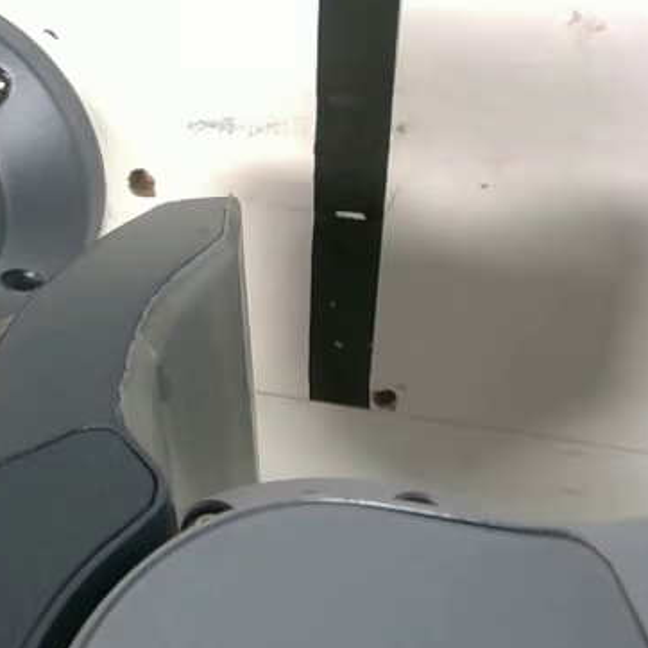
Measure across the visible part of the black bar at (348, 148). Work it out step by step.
Actual size ≈ 1.9 cm
Endpoints: (316, 146), (387, 151)
Size in pixels = √((387 - 316)² + (151 - 146)²) = 71 px
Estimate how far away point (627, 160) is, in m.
0.173
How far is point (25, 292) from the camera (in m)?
0.221
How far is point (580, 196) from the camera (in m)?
0.180
